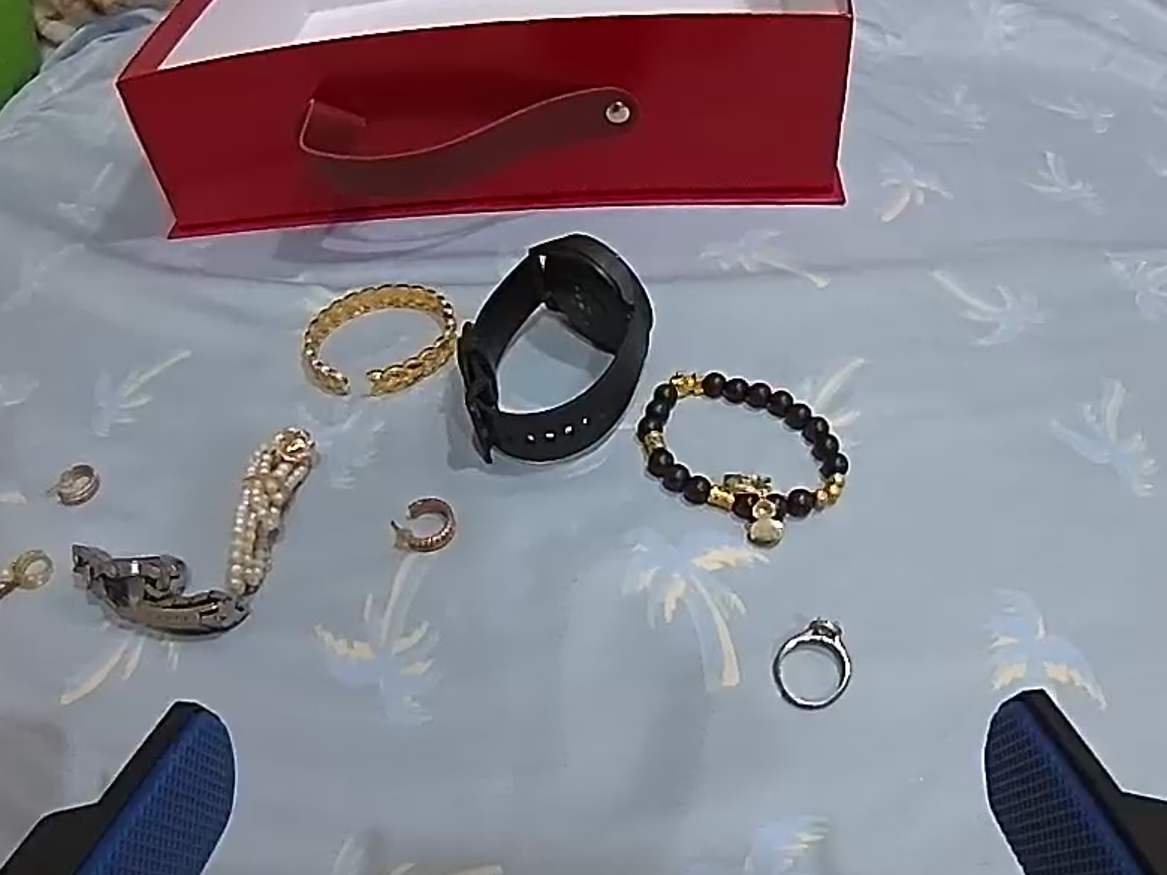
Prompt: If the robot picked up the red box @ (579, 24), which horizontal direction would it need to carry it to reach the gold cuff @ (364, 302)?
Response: left

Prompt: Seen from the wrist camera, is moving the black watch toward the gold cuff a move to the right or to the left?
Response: left

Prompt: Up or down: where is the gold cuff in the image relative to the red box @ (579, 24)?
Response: down

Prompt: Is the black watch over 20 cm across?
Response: nope

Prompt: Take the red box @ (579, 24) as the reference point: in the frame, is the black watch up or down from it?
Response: down

